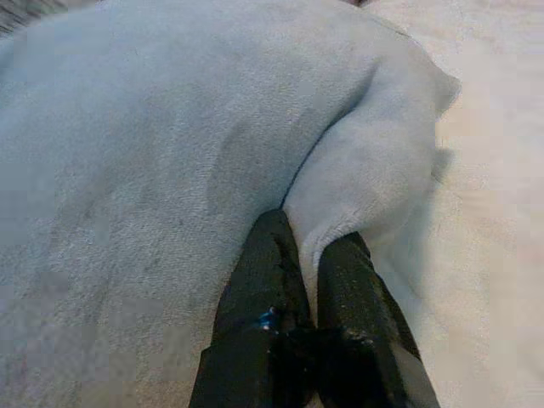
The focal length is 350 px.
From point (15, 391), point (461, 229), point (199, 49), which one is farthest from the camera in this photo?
point (461, 229)

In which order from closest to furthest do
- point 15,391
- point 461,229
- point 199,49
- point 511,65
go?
point 15,391
point 199,49
point 461,229
point 511,65

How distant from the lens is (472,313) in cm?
21.4

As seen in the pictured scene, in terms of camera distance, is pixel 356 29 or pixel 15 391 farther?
pixel 356 29

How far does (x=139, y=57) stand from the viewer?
103mm

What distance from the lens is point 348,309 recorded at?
62mm

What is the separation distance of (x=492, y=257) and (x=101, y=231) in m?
0.250

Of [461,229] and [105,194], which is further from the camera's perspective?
[461,229]

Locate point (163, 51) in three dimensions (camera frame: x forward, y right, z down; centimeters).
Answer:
(10.5, -3.4, -4.6)

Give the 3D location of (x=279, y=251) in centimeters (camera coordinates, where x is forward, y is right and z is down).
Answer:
(7.2, 0.1, 1.0)

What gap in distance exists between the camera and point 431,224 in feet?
0.895

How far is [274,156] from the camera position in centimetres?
9.9

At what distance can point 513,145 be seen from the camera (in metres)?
0.314

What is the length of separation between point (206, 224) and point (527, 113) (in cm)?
38.5

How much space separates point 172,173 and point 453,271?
0.720 ft

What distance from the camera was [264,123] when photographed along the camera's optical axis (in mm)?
101

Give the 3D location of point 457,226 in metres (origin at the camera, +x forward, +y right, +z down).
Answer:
(0.265, 0.142, 0.019)

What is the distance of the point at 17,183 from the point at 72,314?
35 millimetres

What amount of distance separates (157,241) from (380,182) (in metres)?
0.058

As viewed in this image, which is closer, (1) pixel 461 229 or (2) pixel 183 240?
(2) pixel 183 240

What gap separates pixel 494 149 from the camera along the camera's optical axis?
0.318 metres

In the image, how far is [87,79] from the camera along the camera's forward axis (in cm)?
9.9

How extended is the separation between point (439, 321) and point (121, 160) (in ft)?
0.692
